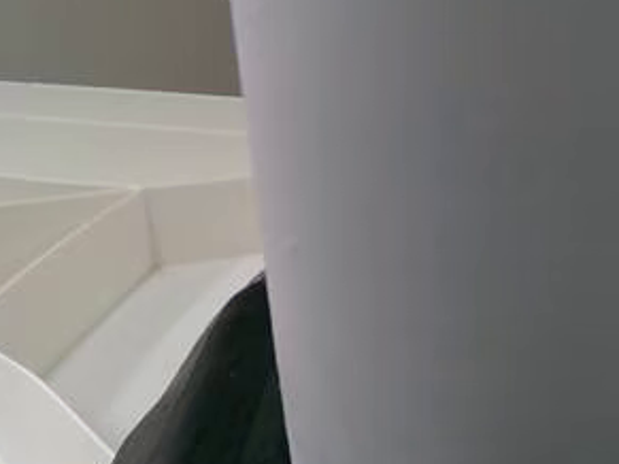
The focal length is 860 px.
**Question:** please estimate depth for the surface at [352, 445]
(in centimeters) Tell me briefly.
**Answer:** The surface at [352, 445] sits about 5.6 centimeters away.

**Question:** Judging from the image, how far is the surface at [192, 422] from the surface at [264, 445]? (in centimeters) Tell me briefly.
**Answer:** Around 0.6 centimeters, point to point.

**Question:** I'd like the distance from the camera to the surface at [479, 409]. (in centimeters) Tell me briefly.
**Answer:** It's about 5.2 centimeters away.

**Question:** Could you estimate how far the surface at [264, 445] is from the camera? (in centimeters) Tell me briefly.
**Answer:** Close to 6.2 centimeters.

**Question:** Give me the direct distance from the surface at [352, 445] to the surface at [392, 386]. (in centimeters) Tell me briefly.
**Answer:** Around 0.5 centimeters, point to point.

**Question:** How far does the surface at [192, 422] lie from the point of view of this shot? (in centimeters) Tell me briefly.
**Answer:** Estimated at 6.4 centimeters.

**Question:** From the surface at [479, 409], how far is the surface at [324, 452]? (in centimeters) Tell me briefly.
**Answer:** Around 1.2 centimeters.

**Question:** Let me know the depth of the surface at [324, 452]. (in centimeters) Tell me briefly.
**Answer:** About 5.8 centimeters.

